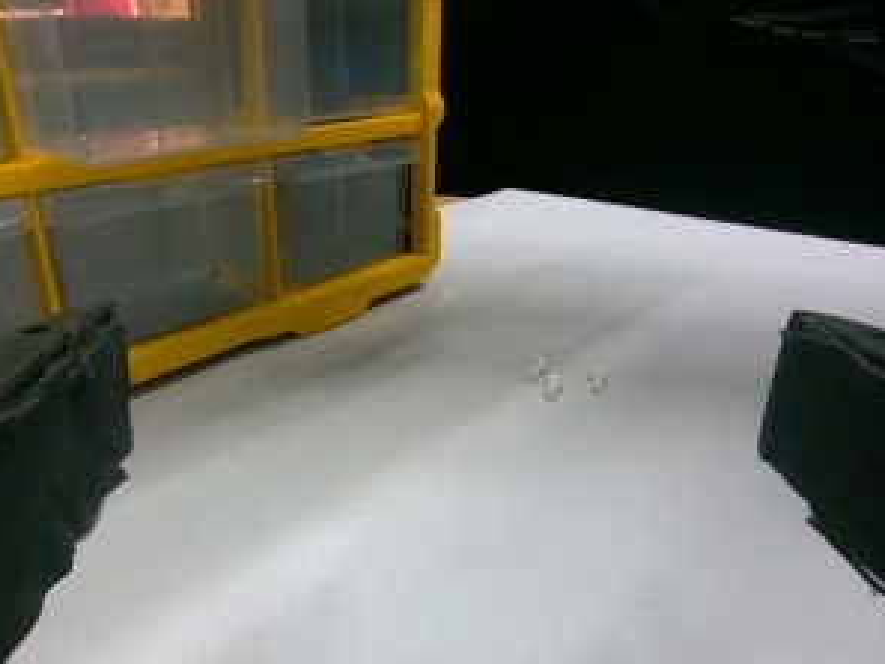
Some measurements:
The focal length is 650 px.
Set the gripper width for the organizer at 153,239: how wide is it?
~10.7 centimeters
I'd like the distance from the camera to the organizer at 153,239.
~31.6 centimeters
